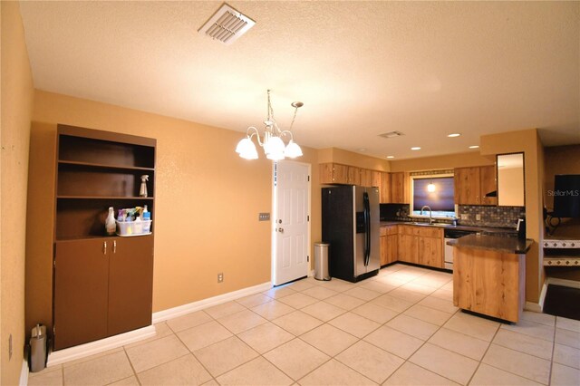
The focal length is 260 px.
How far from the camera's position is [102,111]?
2.73m

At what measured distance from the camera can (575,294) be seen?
4043 mm

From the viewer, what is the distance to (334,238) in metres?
4.87

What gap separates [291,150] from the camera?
7.72 ft

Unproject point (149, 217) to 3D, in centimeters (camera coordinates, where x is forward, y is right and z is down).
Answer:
(279, -153, 27)

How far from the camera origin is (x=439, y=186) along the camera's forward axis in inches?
236

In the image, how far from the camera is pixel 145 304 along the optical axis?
2730 millimetres

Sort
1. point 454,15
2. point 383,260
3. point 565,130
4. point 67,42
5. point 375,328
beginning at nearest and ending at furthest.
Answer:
point 454,15, point 67,42, point 375,328, point 565,130, point 383,260

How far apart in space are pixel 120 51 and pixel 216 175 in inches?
76.8

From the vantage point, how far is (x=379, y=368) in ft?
7.27

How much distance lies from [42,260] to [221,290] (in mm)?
1968

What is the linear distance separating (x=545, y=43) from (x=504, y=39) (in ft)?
0.95

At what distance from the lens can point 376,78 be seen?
84.0 inches

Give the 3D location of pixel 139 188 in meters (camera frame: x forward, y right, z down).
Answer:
(2.96, -1.74, -0.06)

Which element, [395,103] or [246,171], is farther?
[246,171]

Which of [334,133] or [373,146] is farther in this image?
[373,146]

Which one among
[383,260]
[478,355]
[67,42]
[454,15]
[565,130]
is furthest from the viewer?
[383,260]

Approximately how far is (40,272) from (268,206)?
2.72 meters

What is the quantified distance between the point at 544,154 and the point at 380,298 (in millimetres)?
4047

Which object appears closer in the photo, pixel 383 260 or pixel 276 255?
pixel 276 255

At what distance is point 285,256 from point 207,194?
1.80 m

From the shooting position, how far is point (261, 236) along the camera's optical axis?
4.09 meters

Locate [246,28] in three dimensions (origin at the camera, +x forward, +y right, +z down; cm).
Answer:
(151, -26, -97)
